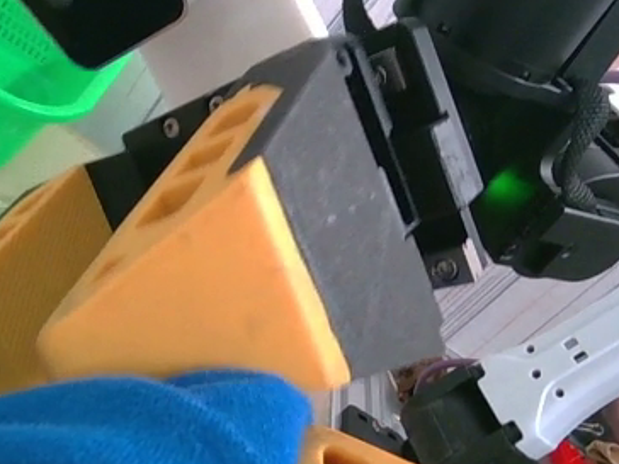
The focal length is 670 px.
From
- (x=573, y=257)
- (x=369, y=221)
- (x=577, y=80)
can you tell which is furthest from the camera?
(x=573, y=257)

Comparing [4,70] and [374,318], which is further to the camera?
[4,70]

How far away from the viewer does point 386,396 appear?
2.200ft

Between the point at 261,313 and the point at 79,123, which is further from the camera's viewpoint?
the point at 79,123

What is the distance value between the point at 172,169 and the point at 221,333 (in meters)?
0.033

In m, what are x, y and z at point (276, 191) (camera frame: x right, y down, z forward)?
(-0.005, -0.006, 0.089)

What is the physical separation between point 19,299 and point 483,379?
1.266 ft

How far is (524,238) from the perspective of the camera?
23.9cm

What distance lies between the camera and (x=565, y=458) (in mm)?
790

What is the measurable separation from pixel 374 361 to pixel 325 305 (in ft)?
0.047

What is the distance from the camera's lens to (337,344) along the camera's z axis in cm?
9.4

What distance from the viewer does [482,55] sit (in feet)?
0.642

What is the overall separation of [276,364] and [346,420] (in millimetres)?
524

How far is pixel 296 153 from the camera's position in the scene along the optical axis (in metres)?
0.095

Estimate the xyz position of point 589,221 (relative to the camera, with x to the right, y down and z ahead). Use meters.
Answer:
(0.098, -0.004, 0.236)

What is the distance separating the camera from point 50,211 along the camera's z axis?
0.465 feet

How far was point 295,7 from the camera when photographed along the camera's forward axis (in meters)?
0.160

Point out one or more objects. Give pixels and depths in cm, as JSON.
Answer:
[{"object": "black motor housing", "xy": [539, 0], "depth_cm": 18.5}]
